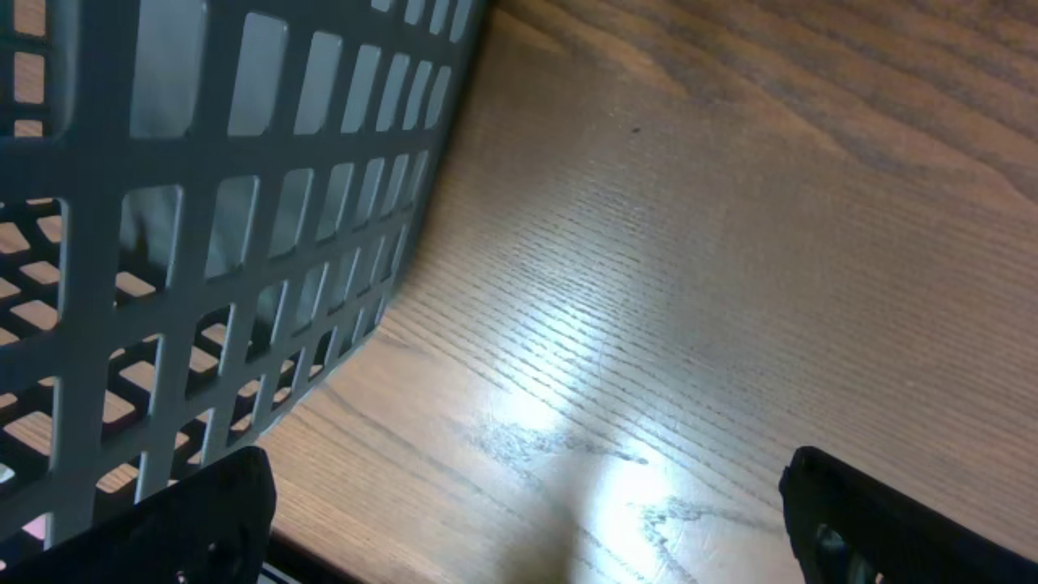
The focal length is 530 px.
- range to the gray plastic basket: 11.4 cm
